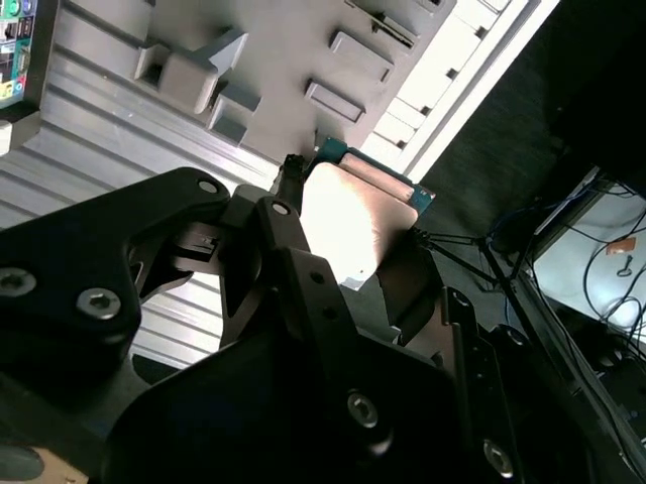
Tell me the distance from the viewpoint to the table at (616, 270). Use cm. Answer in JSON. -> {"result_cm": 139}
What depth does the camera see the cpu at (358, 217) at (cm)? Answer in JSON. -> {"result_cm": 14}
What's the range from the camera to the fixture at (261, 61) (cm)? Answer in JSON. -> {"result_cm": 36}
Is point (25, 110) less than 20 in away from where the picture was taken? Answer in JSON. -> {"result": true}
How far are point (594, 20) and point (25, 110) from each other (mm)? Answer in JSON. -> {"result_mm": 1331}
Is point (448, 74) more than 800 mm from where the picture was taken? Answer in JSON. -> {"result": false}
